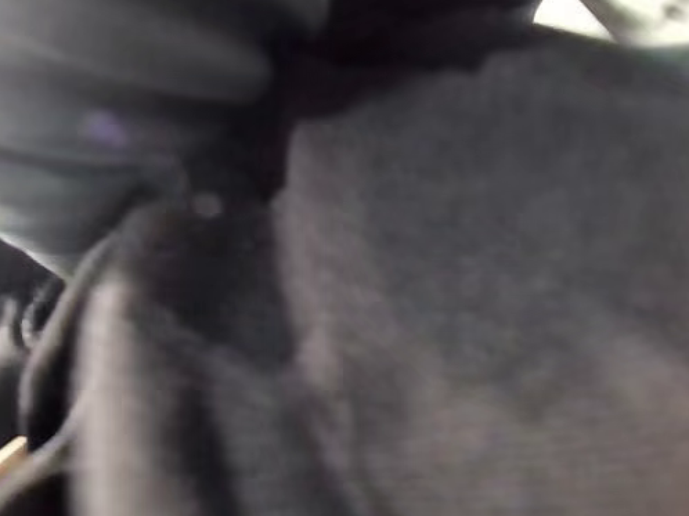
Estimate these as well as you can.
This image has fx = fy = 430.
How far back from the lens is point (342, 365) (cm)? Number only.

5.5

What's the camera's distance to point (361, 275) (cm)? Number only.

6.4

From the camera, how far is point (482, 43) (cm)? Number only.

7.9

Is point (494, 217) in excess of 10 cm from the lens? Reply YES or NO.

NO

What distance separates point (562, 289) from the camera (cm)? Number only.

6.2

Give an estimate of the distance between point (482, 43) and point (342, 365). In cm, please. Number only.

6.0

Distance of point (394, 300) from the lens (cm)? Number only.

6.1

